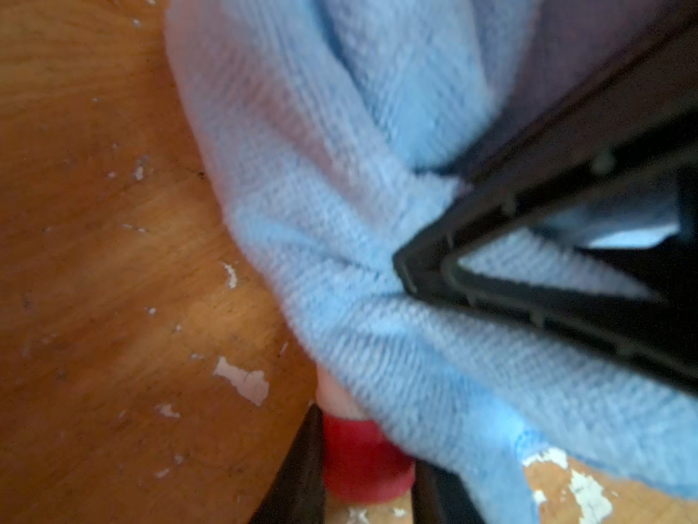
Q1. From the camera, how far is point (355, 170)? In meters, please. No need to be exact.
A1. About 0.06 m from the camera.

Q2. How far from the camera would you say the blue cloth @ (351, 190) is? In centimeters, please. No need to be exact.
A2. 6 cm, roughly.

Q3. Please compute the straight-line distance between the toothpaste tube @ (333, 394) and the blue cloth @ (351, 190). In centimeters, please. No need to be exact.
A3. Around 5 cm, point to point.

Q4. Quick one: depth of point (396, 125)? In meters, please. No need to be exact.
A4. 0.06 m, roughly.

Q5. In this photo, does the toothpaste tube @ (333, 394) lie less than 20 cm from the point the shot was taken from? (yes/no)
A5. Yes

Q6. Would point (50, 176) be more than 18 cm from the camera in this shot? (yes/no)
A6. No

